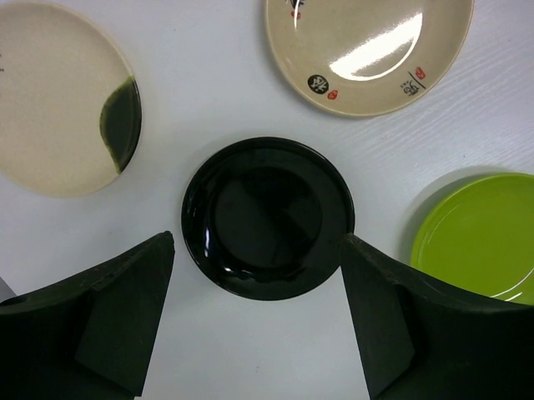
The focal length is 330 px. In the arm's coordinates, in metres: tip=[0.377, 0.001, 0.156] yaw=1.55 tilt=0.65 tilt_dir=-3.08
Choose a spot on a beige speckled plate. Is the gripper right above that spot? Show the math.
Beige speckled plate: pixel (366, 49)
Going straight down, the gripper lands at: (271, 186)
Error right in the image ≈ 0.077 m
Error up in the image ≈ 0.110 m
Image right, in the arm's axes = (cos(yaw), sin(yaw)) = (cos(1.55), sin(1.55)) = (0.021, 1.000)
Image up, in the arm's axes = (-sin(yaw), cos(yaw)) = (-1.000, 0.021)
Move = error right × image right + error up × image up = 0.077 × (0.021, 1.000) + 0.110 × (-1.000, 0.021) = (-0.108, 0.079) m
Goal = tip + move = (0.377, 0.001) + (-0.108, 0.079) = (0.269, 0.080) m
Length of the move = √((-0.108)² + 0.079²) = 0.134 m
Lined up (within 0.02 m)? 0.134 ≥ 0.02, so no
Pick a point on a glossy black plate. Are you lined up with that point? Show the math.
Glossy black plate: pixel (267, 217)
Going straight down, the gripper lands at: (271, 186)
Error right in the image ≈ -0.004 m
Error up in the image ≈ -0.028 m
Image right, in the arm's axes = (cos(yaw), sin(yaw)) = (cos(1.55), sin(1.55)) = (0.021, 1.000)
Image up, in the arm's axes = (-sin(yaw), cos(yaw)) = (-1.000, 0.021)
Move = error right × image right + error up × image up = -0.004 × (0.021, 1.000) + (-0.028) × (-1.000, 0.021) = (0.028, -0.005) m
Goal = tip + move = (0.377, 0.001) + (0.028, -0.005) = (0.405, -0.004) m
Length of the move = √(0.028² + (-0.005)²) = 0.028 m
Lined up (within 0.02 m)? 0.028 ≥ 0.02, so no
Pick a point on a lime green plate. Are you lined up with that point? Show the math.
Lime green plate: pixel (479, 232)
Going straight down, the gripper lands at: (271, 186)
Error right in the image ≈ 0.188 m
Error up in the image ≈ -0.045 m
Image right, in the arm's axes = (cos(yaw), sin(yaw)) = (cos(1.55), sin(1.55)) = (0.021, 1.000)
Image up, in the arm's axes = (-sin(yaw), cos(yaw)) = (-1.000, 0.021)
Move = error right × image right + error up × image up = 0.188 × (0.021, 1.000) + (-0.045) × (-1.000, 0.021) = (0.049, 0.187) m
Goal = tip + move = (0.377, 0.001) + (0.049, 0.187) = (0.426, 0.188) m
Length of the move = √(0.049² + 0.187²) = 0.193 m
Lined up (within 0.02 m)? 0.193 ≥ 0.02, so no
